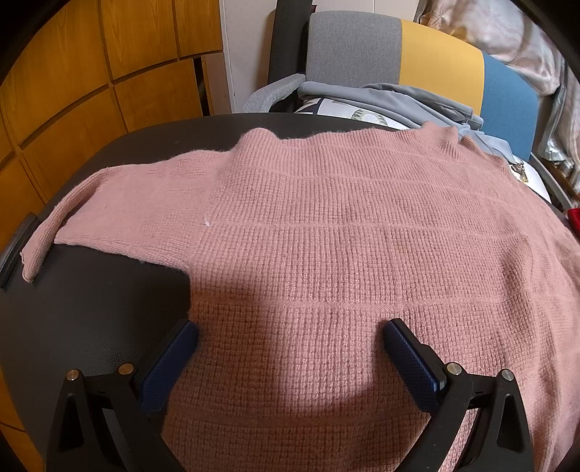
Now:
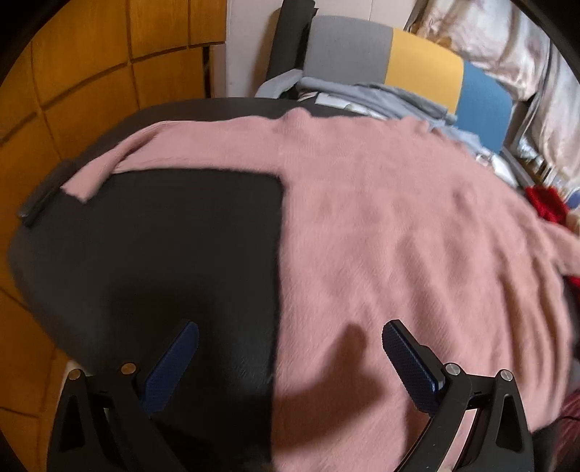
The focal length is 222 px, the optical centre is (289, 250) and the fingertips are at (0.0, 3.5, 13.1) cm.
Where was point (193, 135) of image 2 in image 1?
[127, 188]
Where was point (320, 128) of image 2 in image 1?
[290, 157]
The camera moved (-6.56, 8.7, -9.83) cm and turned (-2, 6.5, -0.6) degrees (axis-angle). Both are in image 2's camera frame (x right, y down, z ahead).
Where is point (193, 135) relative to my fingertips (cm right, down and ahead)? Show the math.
Match in image 1: (127, 188)
Lens distortion: too large to triangulate
Depth by eye ≈ 25.5 cm
Right of the camera ≈ -13.2 cm
Down from the camera ≈ -15.9 cm
Offset = (right, down, depth) - fingertips = (-13.2, -15.9, 25.5) - (0.0, 3.5, 13.1) = (-13.2, -19.4, 12.4) cm
Between the fingers? no
